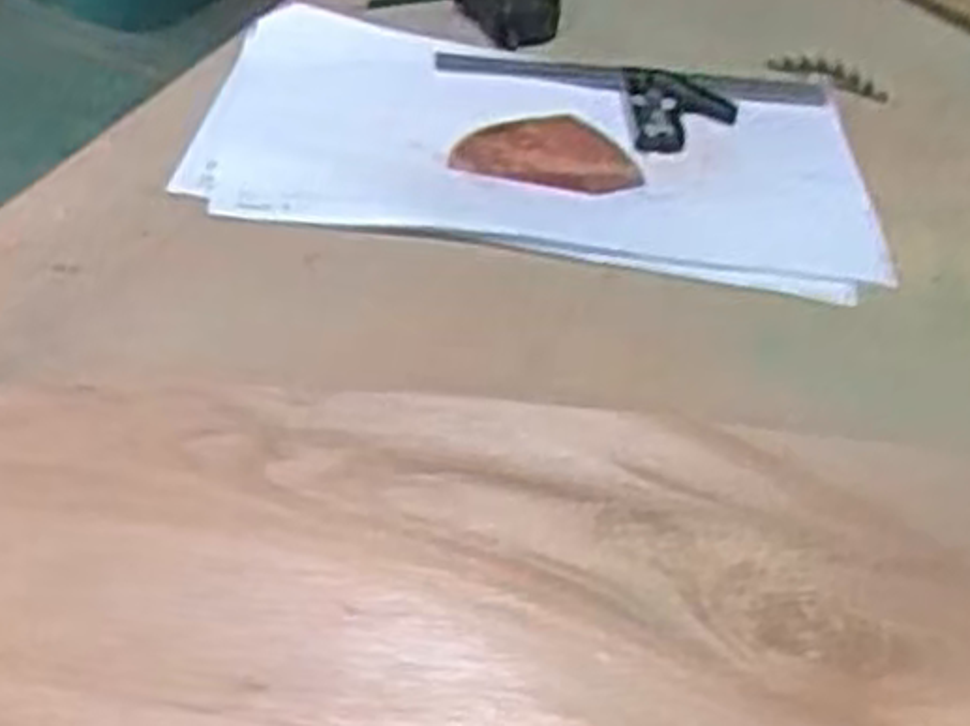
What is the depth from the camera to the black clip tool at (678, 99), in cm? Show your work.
Opposite edges: (627, 110), (737, 110)
Real size parallel to the image plane ≈ 7.8 cm
Apparent size = 737 − 627 = 110 px
Focal length ≈ 1390 px
Depth = focal length × real size ÷ apparent size = 1390 × 7.8 ÷ 110 = 98.6 cm
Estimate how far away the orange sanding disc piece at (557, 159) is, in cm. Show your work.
Opposite edges: (452, 148), (644, 183)
Real size parallel to the image plane ≈ 13.1 cm
Apparent size = √((644 − 452)² + (183 − 148)²) = 195 px
Depth = focal length × real size ÷ apparent size = 1390 × 13.1 ÷ 195 = 93.4 cm
